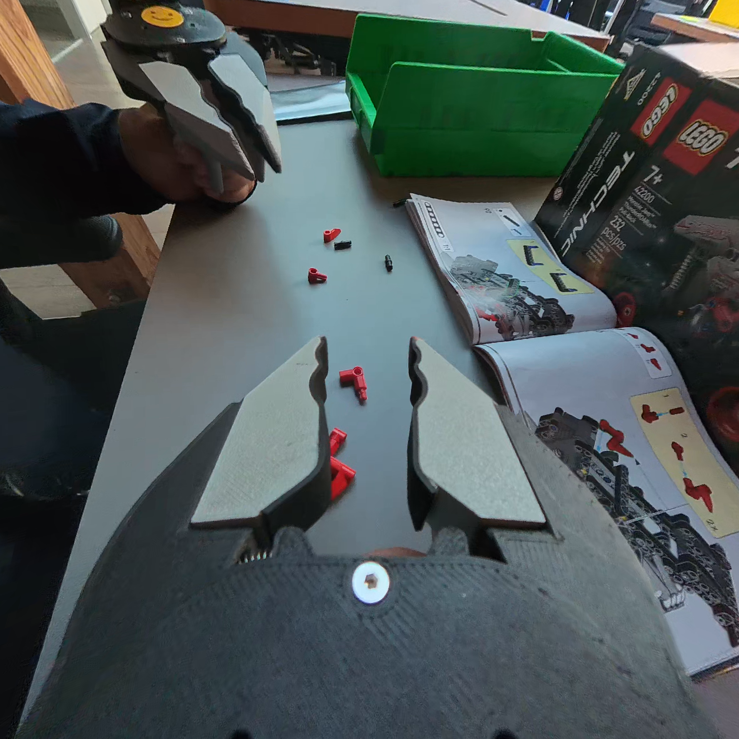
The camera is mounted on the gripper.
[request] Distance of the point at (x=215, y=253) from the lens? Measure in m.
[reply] ~0.270 metres.
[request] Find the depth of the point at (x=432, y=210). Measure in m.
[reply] ~0.317 metres.
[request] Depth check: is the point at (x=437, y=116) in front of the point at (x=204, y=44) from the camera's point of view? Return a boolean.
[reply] False
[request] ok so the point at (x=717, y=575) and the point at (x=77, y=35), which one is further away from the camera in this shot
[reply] The point at (x=77, y=35).
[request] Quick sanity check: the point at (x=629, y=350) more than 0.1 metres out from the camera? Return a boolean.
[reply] True
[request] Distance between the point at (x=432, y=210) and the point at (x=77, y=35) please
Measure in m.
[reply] ~4.940 metres.
